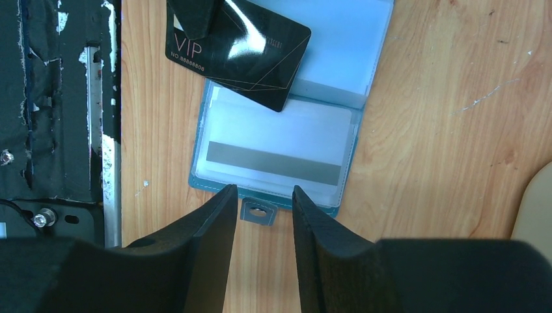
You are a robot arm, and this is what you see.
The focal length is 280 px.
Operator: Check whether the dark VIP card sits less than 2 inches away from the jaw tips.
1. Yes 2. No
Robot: 2.
